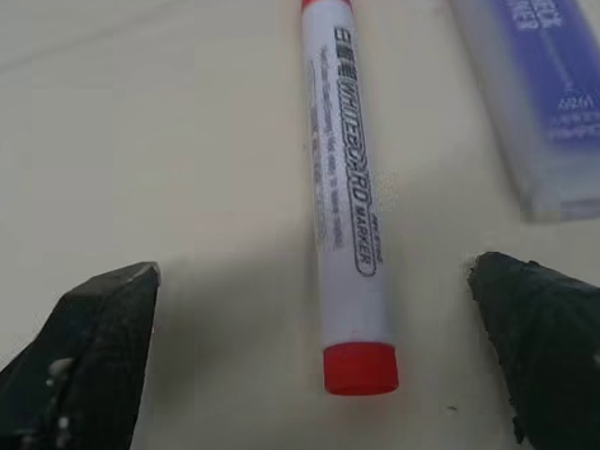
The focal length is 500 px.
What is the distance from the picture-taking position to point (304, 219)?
11.2 centimetres

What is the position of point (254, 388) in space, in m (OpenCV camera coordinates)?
(-0.009, 0.031, 0.096)

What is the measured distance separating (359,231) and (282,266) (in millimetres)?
18

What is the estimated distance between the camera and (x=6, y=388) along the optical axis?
6.0 centimetres

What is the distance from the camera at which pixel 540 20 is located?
11.6 cm

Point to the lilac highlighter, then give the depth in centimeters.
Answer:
[542, 66], 11.2 centimeters

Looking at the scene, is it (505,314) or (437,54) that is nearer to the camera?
(505,314)

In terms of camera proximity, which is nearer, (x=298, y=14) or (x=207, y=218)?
(x=207, y=218)

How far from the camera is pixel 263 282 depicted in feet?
0.348

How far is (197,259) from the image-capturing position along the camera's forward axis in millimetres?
110

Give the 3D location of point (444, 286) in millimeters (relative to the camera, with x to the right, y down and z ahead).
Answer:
(29, 13, 104)

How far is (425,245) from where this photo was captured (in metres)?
0.108

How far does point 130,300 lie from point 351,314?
40mm

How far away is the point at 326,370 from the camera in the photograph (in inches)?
3.66

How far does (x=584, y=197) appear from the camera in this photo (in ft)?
0.346

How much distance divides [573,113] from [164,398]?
10.1cm

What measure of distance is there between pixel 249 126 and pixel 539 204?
6.8 centimetres

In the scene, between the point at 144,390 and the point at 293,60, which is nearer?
the point at 144,390

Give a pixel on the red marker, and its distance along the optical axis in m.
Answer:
(346, 192), 0.104 m
